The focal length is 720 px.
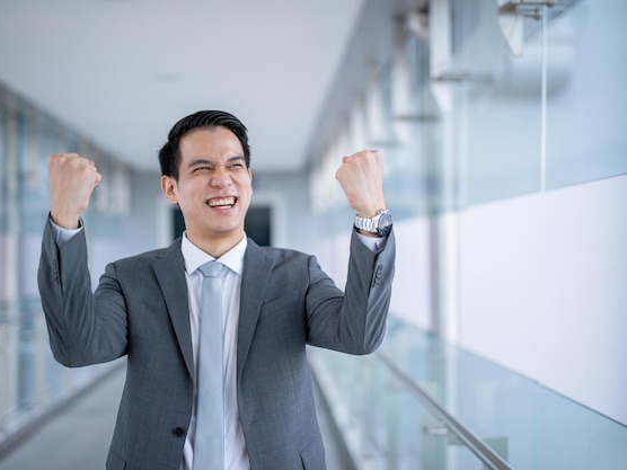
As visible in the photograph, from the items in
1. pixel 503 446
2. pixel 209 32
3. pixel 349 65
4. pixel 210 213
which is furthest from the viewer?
pixel 349 65

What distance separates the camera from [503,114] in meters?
2.31

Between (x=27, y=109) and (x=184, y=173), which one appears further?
(x=27, y=109)

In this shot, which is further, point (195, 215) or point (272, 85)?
point (272, 85)

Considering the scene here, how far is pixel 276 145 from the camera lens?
10.8 m

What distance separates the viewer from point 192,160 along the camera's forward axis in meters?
1.56

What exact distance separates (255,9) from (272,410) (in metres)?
3.59

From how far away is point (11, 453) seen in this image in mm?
5741

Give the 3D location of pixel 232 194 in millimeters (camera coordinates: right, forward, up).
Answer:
(-171, 1531, 86)

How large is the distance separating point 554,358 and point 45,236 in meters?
1.30

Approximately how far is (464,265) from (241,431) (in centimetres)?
167

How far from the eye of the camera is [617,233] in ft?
4.96

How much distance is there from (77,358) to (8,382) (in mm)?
5110

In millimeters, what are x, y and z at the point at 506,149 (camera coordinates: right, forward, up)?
(609, 2263, 270)

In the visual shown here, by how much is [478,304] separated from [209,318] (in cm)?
149

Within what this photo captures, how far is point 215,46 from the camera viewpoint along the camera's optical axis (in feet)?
17.7

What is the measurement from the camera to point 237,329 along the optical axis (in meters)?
1.53

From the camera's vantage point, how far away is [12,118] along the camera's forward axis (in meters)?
7.01

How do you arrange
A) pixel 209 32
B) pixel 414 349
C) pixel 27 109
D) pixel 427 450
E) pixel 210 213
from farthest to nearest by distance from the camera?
pixel 27 109
pixel 209 32
pixel 414 349
pixel 427 450
pixel 210 213

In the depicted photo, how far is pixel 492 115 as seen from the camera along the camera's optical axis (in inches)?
97.0

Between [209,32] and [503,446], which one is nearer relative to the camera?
[503,446]

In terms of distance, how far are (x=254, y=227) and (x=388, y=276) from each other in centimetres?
1392

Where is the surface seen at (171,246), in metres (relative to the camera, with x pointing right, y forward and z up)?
(-0.33, 1.66, -0.03)
